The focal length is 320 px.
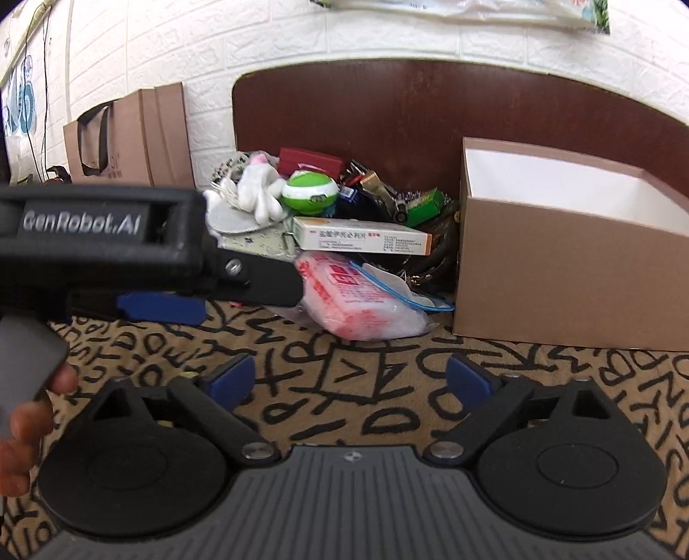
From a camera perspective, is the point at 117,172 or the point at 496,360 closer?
the point at 496,360

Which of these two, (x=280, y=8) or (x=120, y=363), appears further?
(x=280, y=8)

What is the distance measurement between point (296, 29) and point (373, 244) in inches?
16.14

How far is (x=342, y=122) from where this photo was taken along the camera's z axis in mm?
444

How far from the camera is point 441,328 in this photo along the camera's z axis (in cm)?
25.9

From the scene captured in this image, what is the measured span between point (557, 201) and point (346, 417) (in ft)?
1.36

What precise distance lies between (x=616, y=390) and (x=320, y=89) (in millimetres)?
517

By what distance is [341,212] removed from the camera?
407 mm

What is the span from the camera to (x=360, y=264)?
0.26 meters

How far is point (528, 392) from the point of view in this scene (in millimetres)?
77

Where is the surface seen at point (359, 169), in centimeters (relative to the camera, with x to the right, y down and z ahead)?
(0.9, -15.9, 44.7)

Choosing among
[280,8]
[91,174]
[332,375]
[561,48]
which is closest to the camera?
[332,375]

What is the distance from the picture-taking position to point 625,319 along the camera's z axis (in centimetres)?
19.2

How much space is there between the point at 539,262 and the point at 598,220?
5.3 cm

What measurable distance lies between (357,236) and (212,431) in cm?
21.1

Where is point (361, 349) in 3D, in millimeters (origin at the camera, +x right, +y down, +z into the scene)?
(6, 53, 241)

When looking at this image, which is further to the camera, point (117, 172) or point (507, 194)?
point (117, 172)

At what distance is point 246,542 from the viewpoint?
0.107 ft

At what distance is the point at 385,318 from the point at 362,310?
0.072 ft

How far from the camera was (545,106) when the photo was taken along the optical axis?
1.116 ft

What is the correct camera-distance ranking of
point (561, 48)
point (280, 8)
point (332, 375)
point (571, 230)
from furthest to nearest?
point (280, 8) > point (561, 48) > point (332, 375) > point (571, 230)

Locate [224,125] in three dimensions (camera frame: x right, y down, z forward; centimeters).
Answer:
(-23.7, -28.3, 50.8)

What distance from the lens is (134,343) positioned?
243mm
